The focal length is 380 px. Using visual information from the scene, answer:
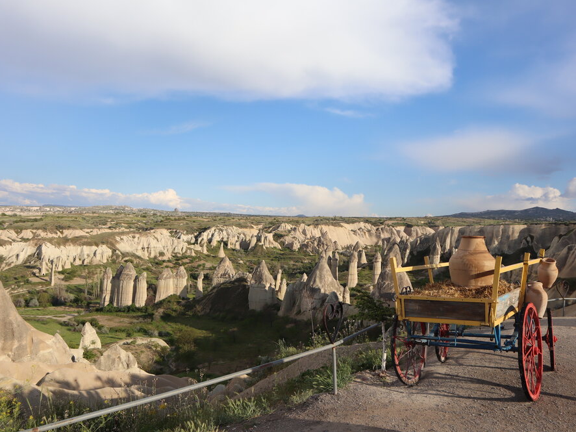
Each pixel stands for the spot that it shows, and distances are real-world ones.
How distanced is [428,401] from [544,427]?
52.1 inches

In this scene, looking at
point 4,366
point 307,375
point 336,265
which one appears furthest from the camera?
point 336,265

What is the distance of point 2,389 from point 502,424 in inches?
344

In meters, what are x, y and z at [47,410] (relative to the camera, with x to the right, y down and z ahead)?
(-3.94, 3.19, 6.32)

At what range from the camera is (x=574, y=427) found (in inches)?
170

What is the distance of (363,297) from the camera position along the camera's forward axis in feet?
22.7

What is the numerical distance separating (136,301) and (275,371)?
35071mm

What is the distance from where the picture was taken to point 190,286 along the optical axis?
169 ft

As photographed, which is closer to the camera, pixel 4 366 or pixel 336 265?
pixel 4 366

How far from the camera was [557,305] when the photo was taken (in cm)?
2206

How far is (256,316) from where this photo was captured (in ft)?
101

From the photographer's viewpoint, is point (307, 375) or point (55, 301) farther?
point (55, 301)

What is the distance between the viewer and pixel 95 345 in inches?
939

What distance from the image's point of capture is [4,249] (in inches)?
2377

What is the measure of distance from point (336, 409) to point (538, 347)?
3.29 meters

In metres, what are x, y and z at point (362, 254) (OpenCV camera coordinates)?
(13.10, 6.82, 66.46)

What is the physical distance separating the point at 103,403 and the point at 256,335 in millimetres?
20833

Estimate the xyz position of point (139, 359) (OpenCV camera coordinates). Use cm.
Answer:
(-878, 854, 2272)

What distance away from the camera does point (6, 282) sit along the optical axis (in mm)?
49937

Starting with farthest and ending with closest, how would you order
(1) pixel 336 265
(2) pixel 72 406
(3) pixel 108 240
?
(3) pixel 108 240 > (1) pixel 336 265 > (2) pixel 72 406

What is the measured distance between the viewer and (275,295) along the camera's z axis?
32070 millimetres

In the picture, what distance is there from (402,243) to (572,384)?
65243 mm
